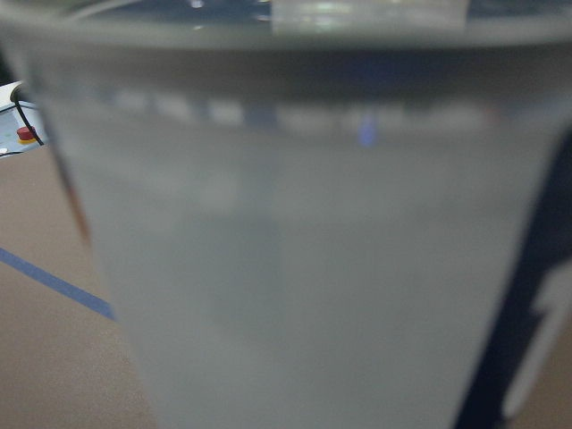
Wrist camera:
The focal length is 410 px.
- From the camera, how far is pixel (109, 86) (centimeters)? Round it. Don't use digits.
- Twenty-five centimetres
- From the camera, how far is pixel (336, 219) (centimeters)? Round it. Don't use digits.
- Twenty-two centimetres
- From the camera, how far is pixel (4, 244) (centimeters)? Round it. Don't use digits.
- Thirty-six centimetres
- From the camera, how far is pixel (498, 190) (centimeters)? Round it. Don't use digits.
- Twenty-two centimetres
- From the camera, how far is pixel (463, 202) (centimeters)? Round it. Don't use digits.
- Twenty-two centimetres
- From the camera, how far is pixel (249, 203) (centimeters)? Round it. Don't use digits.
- Twenty-two centimetres
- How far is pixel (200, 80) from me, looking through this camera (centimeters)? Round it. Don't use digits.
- Twenty-four centimetres
